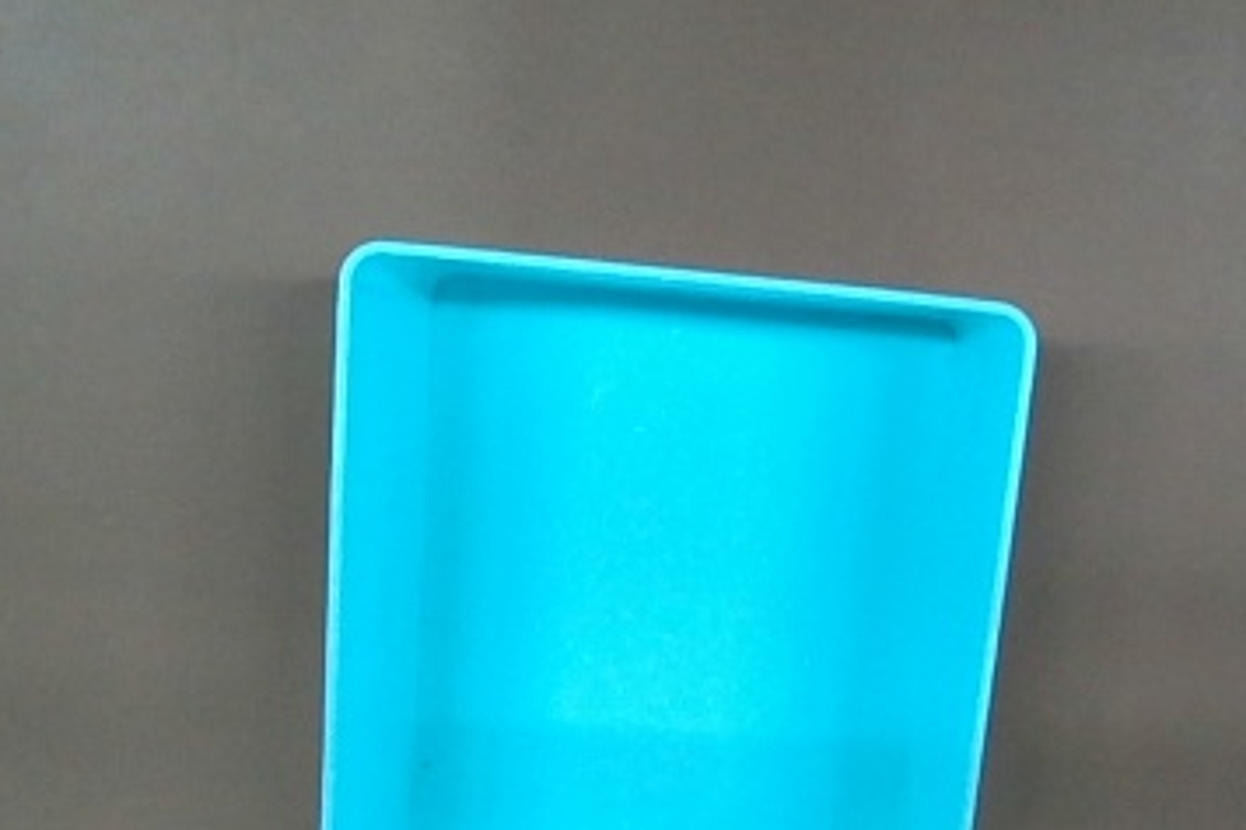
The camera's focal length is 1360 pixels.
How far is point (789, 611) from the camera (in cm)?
58.3
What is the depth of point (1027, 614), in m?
0.589
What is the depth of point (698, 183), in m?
0.551
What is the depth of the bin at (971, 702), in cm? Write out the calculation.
Physical size ≈ 23.6 cm
Edge pixels: (326, 663), (990, 708)
Apparent size = √((990 - 326)² + (708 - 663)²) = 666 px
Depth = focal length × physical size / apparent size = 1360 × 23.6 / 666 = 48.2 cm
